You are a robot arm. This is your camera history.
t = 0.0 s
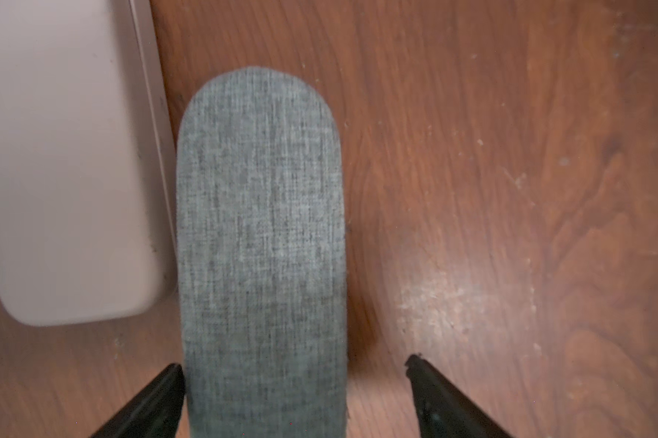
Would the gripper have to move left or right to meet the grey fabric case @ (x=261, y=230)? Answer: Left
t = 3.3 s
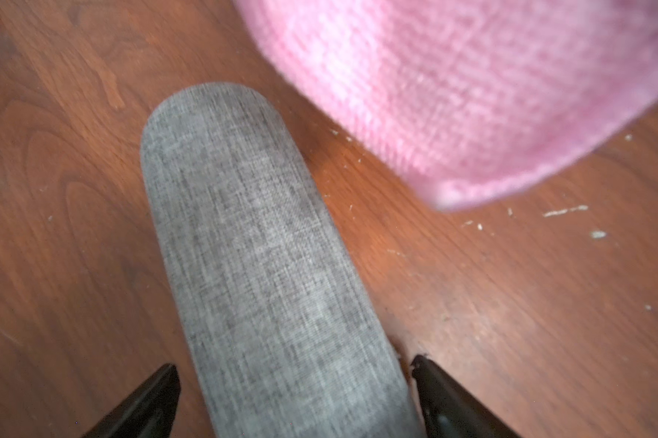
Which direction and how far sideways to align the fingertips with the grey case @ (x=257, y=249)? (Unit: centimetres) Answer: Left: 1.5 centimetres
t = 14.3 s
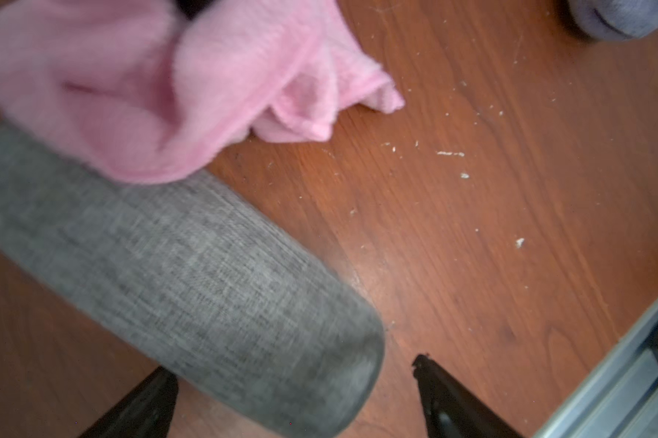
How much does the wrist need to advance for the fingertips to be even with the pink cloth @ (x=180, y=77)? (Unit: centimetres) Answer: About 1.9 centimetres
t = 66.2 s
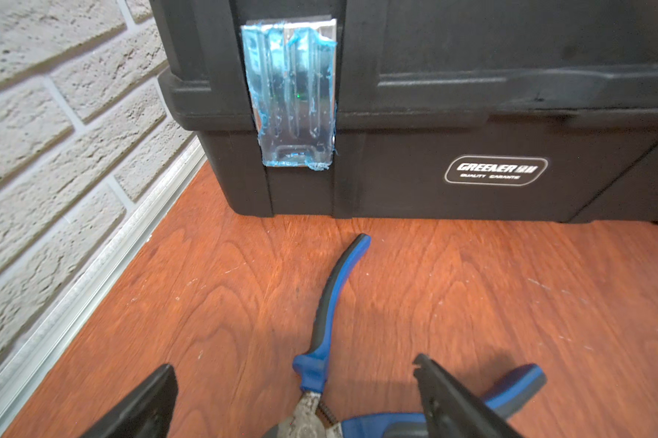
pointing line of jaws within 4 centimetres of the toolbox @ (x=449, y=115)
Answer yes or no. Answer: No
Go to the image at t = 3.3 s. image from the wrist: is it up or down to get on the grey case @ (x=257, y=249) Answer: Up
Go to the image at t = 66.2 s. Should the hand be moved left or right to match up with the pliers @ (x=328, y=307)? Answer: Right
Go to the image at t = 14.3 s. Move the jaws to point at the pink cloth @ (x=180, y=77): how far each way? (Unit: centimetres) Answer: Left: 3.5 centimetres; up: 9.1 centimetres
